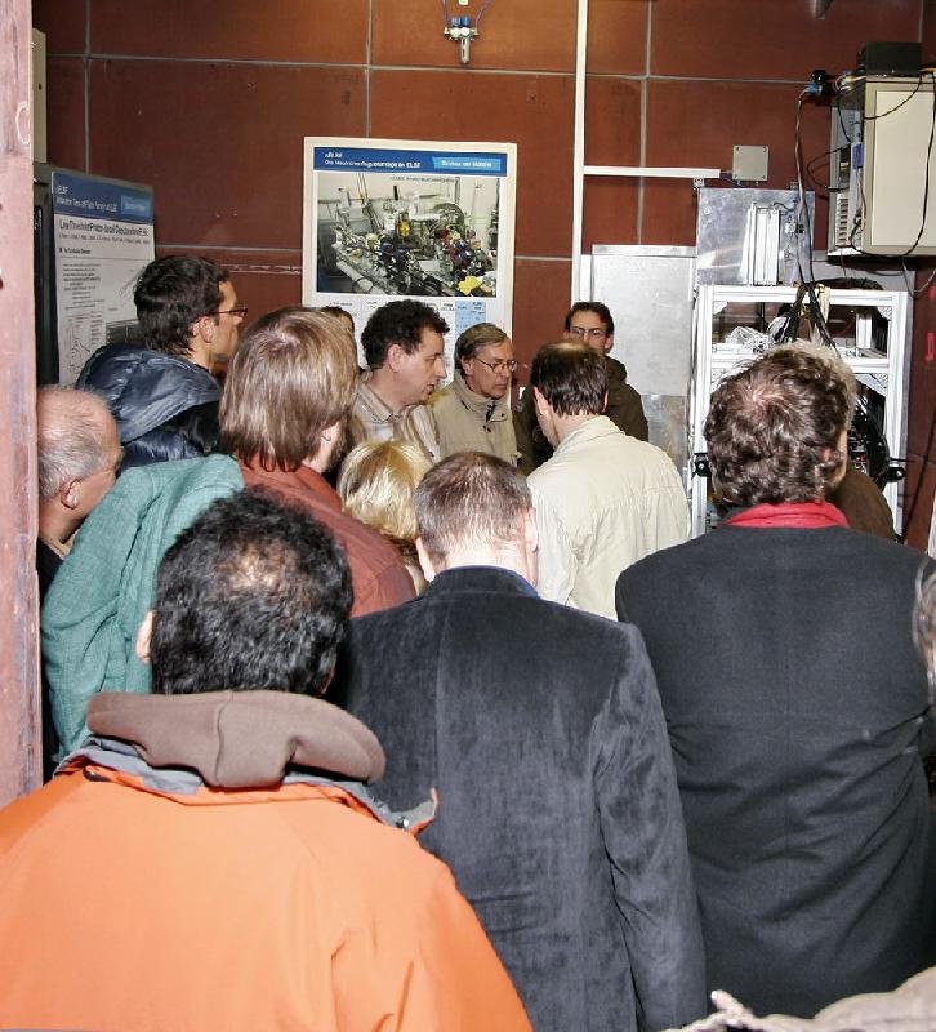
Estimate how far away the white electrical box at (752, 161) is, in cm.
651.2
